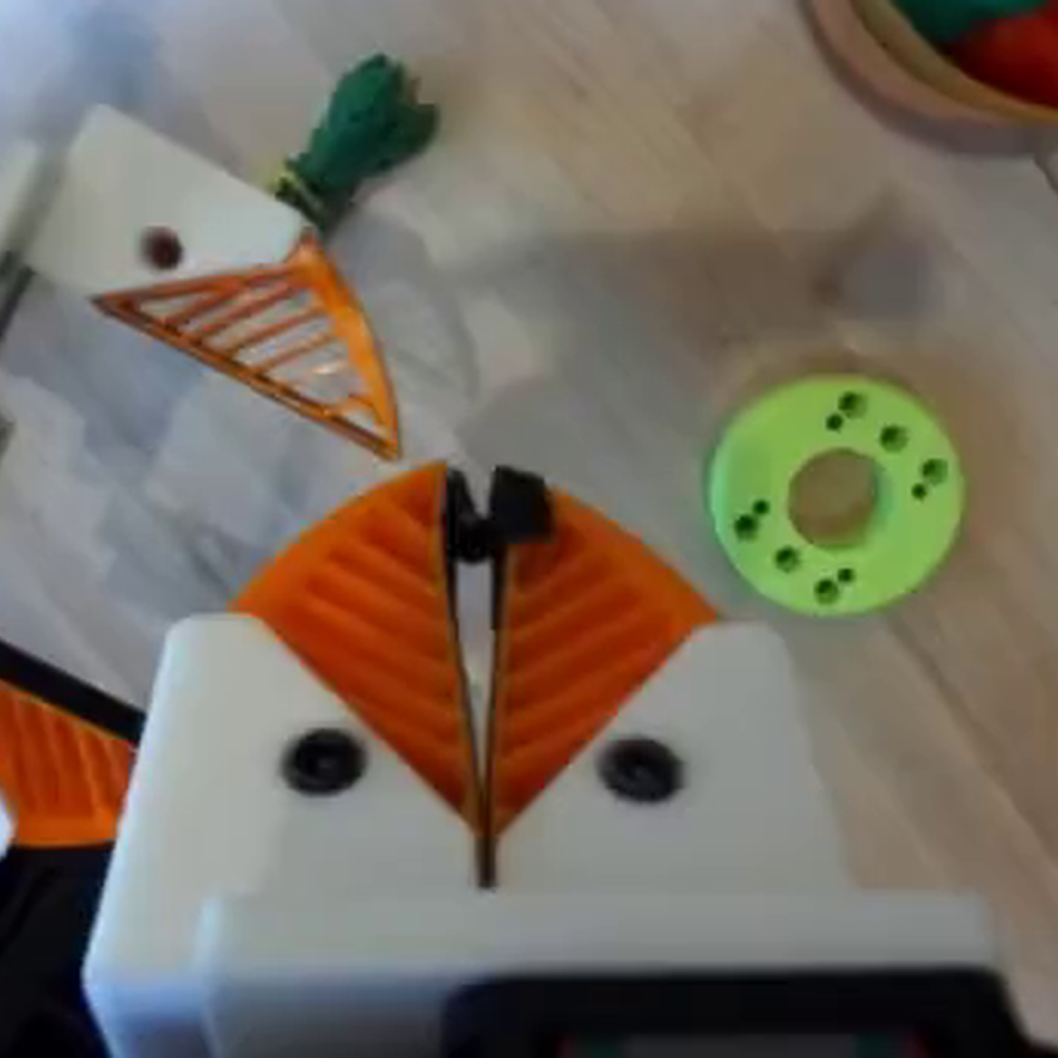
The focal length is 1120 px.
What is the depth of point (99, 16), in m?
0.41
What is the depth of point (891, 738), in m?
0.44
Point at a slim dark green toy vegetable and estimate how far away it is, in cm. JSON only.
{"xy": [359, 126], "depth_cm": 38.8}
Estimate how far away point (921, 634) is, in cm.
43.4
